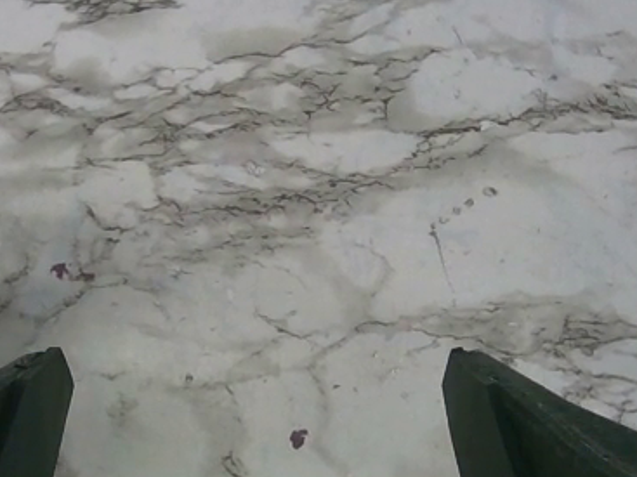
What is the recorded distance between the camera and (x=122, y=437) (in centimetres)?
31.7

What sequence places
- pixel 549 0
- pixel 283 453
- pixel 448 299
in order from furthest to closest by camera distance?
1. pixel 549 0
2. pixel 448 299
3. pixel 283 453

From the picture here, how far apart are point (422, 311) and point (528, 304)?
0.050 m

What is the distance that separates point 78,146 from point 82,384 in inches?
5.22

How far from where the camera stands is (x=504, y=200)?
348mm

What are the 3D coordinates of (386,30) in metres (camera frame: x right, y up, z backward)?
(0.037, 0.115, -0.386)

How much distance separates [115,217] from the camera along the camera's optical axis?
1.172 feet

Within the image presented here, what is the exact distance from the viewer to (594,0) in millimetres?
385

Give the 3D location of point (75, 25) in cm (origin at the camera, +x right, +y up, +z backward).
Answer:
(-14.4, 12.6, -40.2)

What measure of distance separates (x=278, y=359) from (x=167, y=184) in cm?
11.3

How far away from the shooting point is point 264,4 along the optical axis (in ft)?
1.305

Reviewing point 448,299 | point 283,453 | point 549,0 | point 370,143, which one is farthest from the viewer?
point 549,0

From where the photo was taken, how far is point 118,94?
383 mm

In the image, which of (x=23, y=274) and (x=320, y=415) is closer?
(x=320, y=415)

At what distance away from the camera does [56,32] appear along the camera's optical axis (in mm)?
401

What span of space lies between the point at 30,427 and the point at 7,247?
0.260 meters

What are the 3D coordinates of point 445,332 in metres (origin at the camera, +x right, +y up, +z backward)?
(0.060, -0.045, -0.326)

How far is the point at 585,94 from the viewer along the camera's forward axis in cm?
36.5

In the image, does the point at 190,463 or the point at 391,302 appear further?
the point at 391,302

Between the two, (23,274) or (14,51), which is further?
(14,51)

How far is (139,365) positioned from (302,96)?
0.167 metres

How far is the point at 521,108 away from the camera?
36.5cm

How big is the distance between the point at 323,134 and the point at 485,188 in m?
0.088
